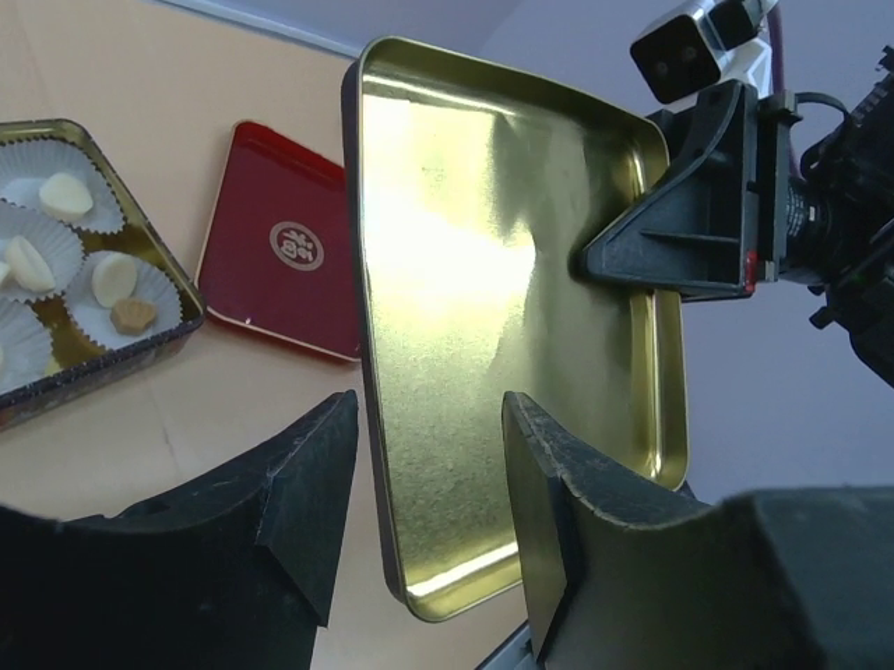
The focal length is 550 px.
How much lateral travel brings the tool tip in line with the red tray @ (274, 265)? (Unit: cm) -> About 15.3 cm left.
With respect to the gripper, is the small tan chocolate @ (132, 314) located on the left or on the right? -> Left!
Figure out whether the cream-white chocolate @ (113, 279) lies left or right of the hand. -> Going by the photo, left.
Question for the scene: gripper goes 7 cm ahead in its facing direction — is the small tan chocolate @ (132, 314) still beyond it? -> Yes
